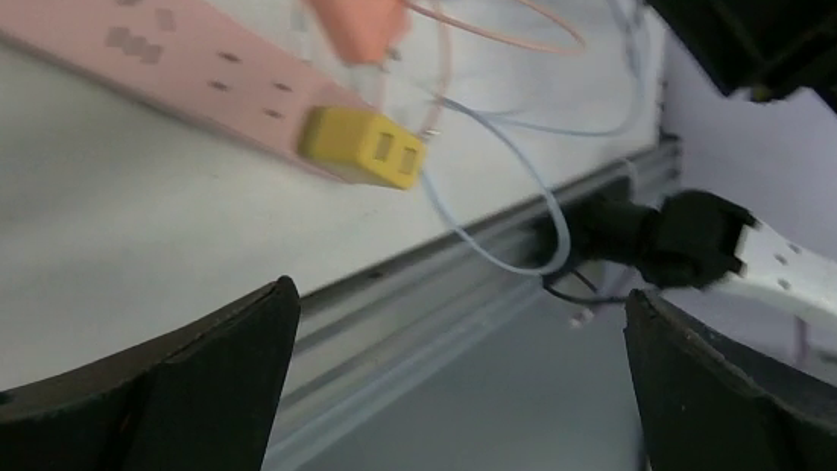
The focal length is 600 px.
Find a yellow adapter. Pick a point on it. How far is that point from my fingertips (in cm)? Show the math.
Where the fingertips would meet: at (460, 297), depth ≈ 14.9 cm
Yellow adapter: at (362, 148), depth ≈ 25.5 cm
Forward = object depth − fingertip depth = 25.5 − 14.9 = 10.6 cm
Right of the fingertips ≈ -4.6 cm
Down from the fingertips ≈ -5.2 cm
Straight-line distance = √(forward² + right² + down²) = √(10.6² + (-4.6)² + (-5.2)²) = 12.7 cm
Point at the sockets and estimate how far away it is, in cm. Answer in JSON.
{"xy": [152, 49], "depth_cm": 21.8}
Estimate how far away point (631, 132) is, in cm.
68.8
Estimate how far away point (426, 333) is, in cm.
43.1
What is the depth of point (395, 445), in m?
0.42
